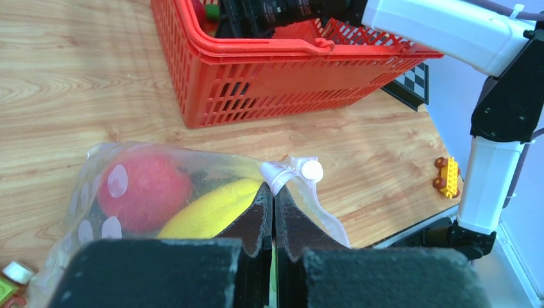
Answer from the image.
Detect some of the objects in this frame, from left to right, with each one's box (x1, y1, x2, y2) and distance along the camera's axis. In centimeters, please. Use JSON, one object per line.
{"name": "white bottle cap", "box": [2, 261, 35, 285], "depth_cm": 30.1}
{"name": "red plastic basket", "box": [151, 0, 443, 128], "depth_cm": 34.9}
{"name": "checkered board", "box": [396, 63, 429, 104], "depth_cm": 74.5}
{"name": "yellow toy car", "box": [433, 157, 461, 199], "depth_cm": 65.5}

